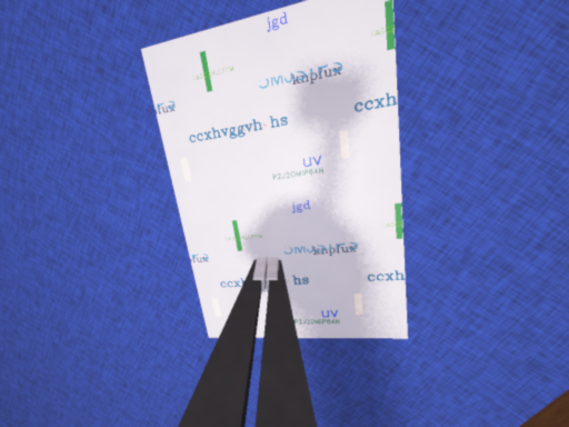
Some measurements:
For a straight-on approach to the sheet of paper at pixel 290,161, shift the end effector 16 mm right and 46 mm up.
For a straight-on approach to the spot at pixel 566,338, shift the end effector 251 mm right and 87 mm down.
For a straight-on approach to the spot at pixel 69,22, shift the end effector 189 mm left and 160 mm up.
